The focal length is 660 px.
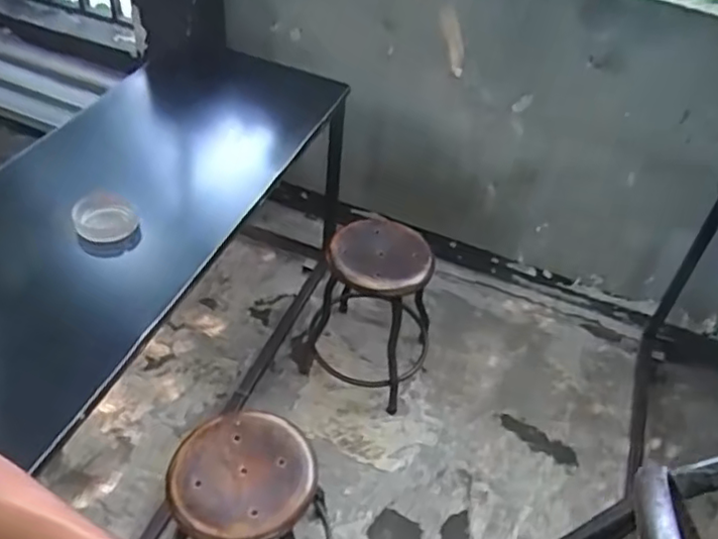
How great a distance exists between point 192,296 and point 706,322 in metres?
1.422

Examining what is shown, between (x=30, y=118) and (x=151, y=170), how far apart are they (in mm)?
867

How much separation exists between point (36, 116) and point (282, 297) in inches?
30.55

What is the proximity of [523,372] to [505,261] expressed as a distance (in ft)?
1.104

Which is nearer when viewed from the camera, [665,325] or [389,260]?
[389,260]

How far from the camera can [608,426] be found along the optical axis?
162.5 centimetres

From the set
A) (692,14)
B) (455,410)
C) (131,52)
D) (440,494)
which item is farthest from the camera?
(131,52)

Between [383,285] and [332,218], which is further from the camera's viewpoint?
[332,218]

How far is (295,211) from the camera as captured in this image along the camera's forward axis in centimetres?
207.3

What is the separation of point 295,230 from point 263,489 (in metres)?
1.015

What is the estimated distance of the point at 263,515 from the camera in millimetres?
1101

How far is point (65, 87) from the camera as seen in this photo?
5.858ft

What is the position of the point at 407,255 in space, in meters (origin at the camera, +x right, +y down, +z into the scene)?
(0.111, -0.030, 1.475)

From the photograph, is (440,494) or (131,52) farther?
(131,52)

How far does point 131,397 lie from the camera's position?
5.426 ft

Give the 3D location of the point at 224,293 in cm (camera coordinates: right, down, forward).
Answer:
(-36.4, 6.6, 185.1)

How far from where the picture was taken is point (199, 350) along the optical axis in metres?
1.751

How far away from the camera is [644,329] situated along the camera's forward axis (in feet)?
5.850

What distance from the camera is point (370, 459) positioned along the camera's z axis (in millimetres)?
1583

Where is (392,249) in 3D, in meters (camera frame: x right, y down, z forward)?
(0.078, -0.044, 1.497)

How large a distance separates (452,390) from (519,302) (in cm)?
37.5

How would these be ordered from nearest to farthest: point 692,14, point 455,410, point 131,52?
1. point 692,14
2. point 455,410
3. point 131,52

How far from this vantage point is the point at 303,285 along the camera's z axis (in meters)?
1.951
